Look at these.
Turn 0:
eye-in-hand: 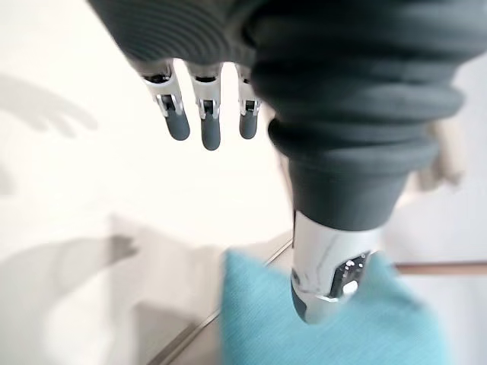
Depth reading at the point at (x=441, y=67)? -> 0.052 metres.
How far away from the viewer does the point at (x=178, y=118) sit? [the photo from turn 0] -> Approximately 0.150 metres.
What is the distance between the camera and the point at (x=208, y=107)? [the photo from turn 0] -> Roughly 0.150 metres from the viewpoint.
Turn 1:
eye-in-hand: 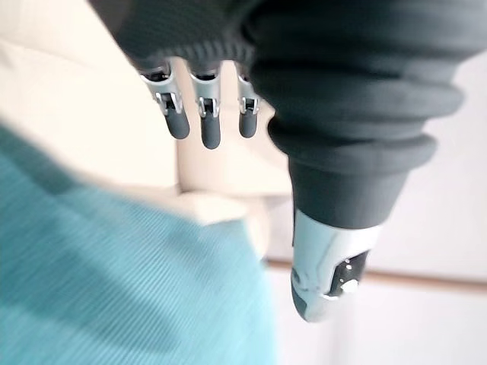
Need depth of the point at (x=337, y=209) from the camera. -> Roughly 0.066 metres.
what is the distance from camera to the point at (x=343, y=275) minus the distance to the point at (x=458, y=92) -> by 0.022 metres
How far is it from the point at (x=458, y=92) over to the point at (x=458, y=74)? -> Around 0.770 metres, point to point.
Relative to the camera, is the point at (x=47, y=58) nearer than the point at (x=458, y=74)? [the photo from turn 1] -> Yes
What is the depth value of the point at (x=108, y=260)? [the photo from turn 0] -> Looks like 0.246 metres.
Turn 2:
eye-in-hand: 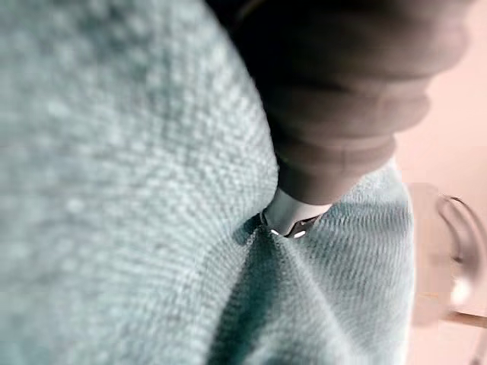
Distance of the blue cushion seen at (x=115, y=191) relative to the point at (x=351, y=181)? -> About 0.066 metres apart.
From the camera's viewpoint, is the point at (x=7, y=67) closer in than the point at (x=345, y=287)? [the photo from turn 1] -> No
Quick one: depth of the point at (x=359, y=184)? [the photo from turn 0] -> It's 0.066 metres away.
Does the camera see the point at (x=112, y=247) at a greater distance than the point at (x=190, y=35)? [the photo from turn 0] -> Yes
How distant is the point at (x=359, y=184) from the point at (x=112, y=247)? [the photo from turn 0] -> Estimated: 0.269 metres.
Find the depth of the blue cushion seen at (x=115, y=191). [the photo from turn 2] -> Somewhere near 0.047 metres.
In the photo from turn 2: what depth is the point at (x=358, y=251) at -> Approximately 0.094 metres.
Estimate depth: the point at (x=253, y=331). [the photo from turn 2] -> I'd say 0.069 metres.
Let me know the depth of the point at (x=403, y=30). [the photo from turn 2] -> 0.048 metres.
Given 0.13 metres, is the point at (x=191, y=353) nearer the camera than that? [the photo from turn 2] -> Yes
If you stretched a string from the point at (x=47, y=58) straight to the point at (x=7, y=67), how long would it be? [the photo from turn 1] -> About 0.045 metres apart.
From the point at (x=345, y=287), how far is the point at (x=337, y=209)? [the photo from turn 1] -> ~0.042 metres
